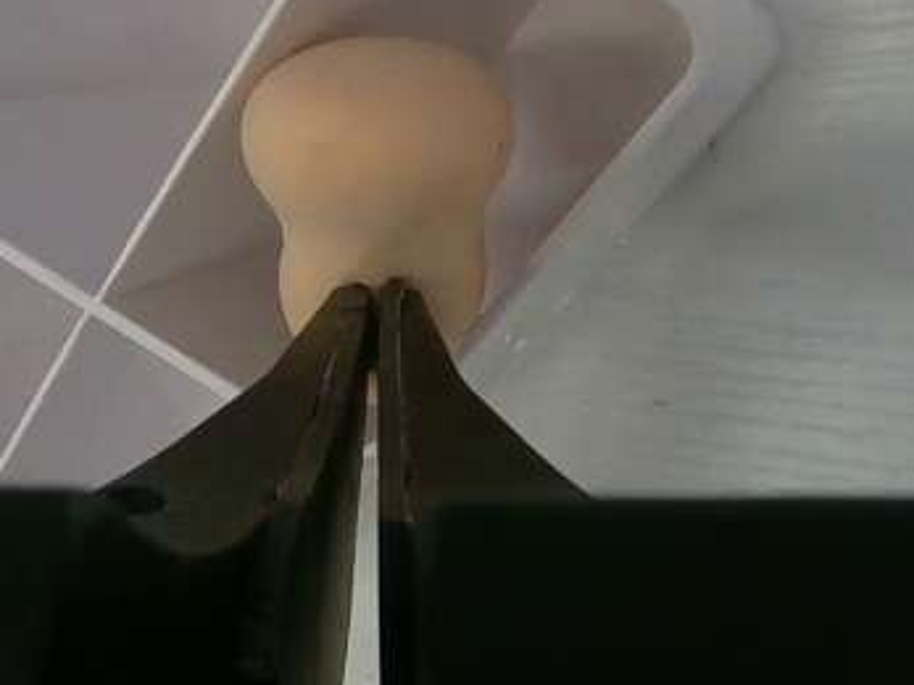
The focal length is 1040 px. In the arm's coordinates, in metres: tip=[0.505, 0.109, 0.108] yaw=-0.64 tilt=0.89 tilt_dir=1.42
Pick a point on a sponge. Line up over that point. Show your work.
Sponge: pixel (377, 164)
Going straight down, the gripper lands at: (594, 234)
Gap right in the image ≈ 0.002 m
Gap up in the image ≈ 0.023 m
Image right, in the arm's axes = (cos(yaw), sin(yaw)) = (cos(-0.64), sin(-0.64)) = (0.802, -0.597)
Image up, in the arm's axes = (-sin(yaw), cos(yaw)) = (0.597, 0.802)
Move = gap right × image right + gap up × image up = 0.002 × (0.802, -0.597) + 0.023 × (0.597, 0.802) = (0.015, 0.017) m
New position = tip + move = (0.505, 0.109) + (0.015, 0.017) = (0.520, 0.126) m
Length of the move = √(0.015² + 0.017²) = 0.023 m
Lined up before moving (within 0.02 m)? 0.023 ≥ 0.02, so no
